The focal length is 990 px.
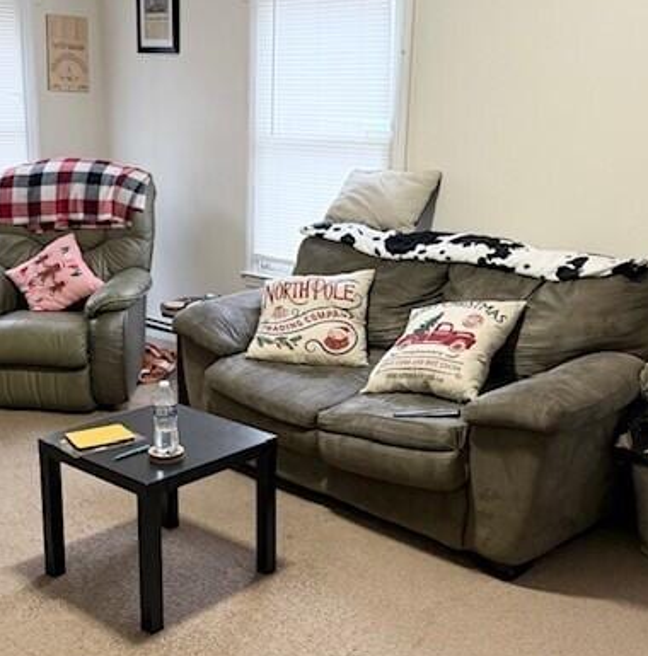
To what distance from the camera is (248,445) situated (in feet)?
9.33

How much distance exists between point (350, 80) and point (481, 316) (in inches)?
58.8

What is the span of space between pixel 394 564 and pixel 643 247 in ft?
4.95

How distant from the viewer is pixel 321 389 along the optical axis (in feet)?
11.4

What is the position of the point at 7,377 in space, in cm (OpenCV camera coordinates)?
(-138, 22, 426)

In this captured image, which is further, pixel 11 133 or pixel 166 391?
pixel 11 133

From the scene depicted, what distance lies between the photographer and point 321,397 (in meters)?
3.39

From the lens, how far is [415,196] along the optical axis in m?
4.14

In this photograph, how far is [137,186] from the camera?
487 cm

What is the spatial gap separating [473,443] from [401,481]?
0.27 m

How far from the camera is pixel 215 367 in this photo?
12.2 ft

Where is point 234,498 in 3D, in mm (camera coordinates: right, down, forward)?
(-320, 609, 3523)

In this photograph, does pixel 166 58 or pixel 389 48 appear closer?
pixel 389 48

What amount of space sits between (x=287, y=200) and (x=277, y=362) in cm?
131

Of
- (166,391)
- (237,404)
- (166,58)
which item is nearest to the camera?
(166,391)

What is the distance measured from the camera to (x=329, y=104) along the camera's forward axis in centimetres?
453

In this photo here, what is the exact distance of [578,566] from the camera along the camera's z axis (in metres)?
3.12

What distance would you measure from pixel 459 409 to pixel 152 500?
1086mm

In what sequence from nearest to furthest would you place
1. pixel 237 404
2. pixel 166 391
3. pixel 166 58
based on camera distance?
pixel 166 391, pixel 237 404, pixel 166 58

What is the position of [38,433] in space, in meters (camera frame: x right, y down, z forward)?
(-1.19, 0.44, 4.08)

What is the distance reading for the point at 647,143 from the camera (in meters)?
3.61

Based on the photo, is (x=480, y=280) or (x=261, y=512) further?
(x=480, y=280)

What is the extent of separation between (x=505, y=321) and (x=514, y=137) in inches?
34.8
